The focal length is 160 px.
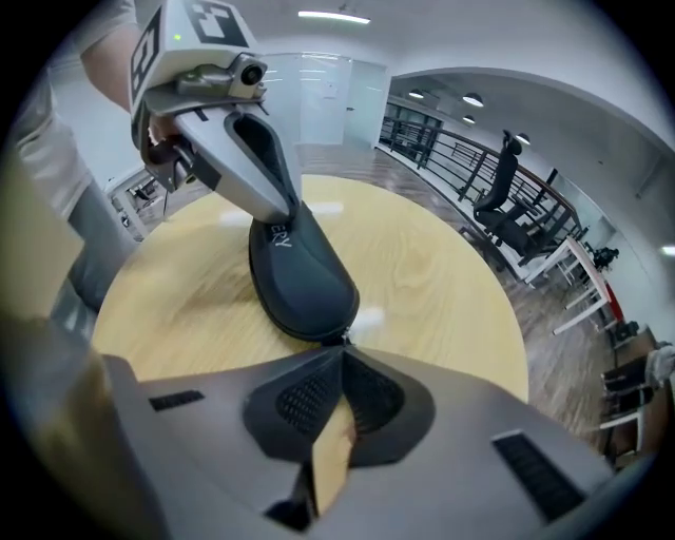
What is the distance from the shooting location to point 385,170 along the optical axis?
8.614 feet

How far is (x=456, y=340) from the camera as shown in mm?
136

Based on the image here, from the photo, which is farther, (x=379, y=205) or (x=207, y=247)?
(x=379, y=205)

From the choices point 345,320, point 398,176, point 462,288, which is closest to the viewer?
point 345,320

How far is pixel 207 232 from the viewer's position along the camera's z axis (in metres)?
0.195

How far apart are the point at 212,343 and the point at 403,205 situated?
0.352 metres

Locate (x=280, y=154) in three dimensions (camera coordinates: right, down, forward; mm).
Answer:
(-51, -91, 109)

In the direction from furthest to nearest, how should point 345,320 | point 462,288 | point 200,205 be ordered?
1. point 200,205
2. point 462,288
3. point 345,320

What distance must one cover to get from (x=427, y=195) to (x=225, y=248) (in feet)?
8.616

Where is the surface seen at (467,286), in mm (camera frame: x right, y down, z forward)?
(167, 26, 180)

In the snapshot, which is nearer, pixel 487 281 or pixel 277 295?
pixel 277 295

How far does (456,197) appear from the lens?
209.1 centimetres

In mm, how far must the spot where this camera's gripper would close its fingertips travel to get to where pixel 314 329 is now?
15

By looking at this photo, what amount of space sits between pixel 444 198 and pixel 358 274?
2.742 m

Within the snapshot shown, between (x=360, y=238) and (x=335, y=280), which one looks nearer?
(x=335, y=280)

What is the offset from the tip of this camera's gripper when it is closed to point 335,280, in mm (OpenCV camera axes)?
(2, -43, 9)

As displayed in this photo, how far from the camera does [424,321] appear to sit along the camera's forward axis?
5.86 inches

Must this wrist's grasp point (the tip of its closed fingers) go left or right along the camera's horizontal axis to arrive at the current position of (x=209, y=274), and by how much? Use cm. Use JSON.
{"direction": "left", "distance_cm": 14.7}

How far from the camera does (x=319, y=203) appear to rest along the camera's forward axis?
0.267 meters

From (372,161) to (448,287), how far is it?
11.580ft

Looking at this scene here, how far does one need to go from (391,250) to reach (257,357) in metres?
0.192

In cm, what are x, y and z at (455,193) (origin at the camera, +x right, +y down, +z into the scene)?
(187.1, -122.0, 219.3)

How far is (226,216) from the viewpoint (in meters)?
0.220

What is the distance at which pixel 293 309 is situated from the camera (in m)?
0.109

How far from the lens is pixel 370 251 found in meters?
0.203

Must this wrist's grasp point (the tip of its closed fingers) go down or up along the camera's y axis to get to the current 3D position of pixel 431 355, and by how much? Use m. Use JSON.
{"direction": "down", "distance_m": 0.031}

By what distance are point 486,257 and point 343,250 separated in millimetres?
1741
